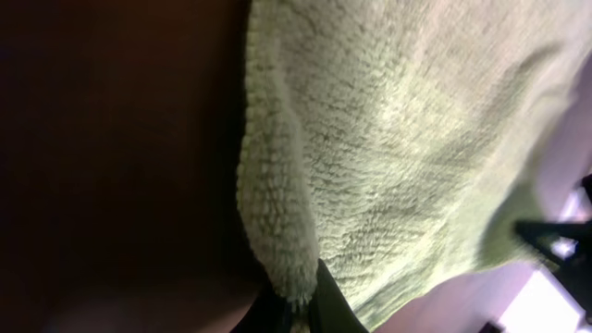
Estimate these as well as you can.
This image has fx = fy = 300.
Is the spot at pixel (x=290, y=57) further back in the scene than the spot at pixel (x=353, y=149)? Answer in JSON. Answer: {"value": false}
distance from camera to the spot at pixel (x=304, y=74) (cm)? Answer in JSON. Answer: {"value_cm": 7.0}
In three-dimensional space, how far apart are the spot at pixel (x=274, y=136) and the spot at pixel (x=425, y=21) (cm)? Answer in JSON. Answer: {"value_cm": 6.5}
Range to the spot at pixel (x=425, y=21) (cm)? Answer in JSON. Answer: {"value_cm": 9.3}
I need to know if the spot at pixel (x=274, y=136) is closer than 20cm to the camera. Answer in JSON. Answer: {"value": true}
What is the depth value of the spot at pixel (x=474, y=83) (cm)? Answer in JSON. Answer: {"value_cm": 13.2}
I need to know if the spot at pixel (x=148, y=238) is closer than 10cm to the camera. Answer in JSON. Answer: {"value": true}
